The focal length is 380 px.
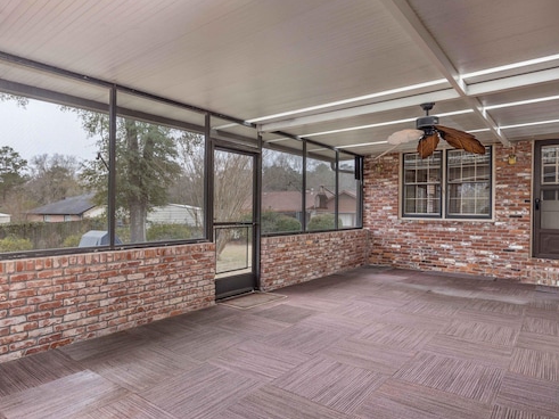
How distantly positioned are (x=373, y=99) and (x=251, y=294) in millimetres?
3168

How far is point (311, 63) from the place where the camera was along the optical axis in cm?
340

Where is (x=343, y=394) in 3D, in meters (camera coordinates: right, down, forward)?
(0.44, 1.29, 2.69)

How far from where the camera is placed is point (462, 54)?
3227 millimetres

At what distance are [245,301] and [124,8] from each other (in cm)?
382

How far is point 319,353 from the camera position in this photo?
3.42 metres

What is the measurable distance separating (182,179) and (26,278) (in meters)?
2.00

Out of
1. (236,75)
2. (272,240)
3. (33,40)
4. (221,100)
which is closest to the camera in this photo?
(33,40)

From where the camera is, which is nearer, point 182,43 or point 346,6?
point 346,6

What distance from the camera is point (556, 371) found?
3148 mm

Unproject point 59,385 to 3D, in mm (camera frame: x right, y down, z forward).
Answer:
(-1587, 1270, 2695)

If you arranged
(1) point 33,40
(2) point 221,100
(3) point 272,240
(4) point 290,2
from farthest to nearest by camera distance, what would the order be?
(3) point 272,240
(2) point 221,100
(1) point 33,40
(4) point 290,2

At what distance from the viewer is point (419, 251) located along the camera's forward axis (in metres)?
8.18

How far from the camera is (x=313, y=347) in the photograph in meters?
3.55

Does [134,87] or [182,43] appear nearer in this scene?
[182,43]

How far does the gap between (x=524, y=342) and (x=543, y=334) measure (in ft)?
1.39

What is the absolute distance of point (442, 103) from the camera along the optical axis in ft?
15.1

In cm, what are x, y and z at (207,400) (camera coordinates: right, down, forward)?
(-48, 128, 255)

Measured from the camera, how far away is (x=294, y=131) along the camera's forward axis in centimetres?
619

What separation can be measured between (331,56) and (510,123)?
149 inches

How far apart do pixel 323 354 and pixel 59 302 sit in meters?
2.42

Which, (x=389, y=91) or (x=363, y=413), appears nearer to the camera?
(x=363, y=413)

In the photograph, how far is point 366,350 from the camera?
3.53 m
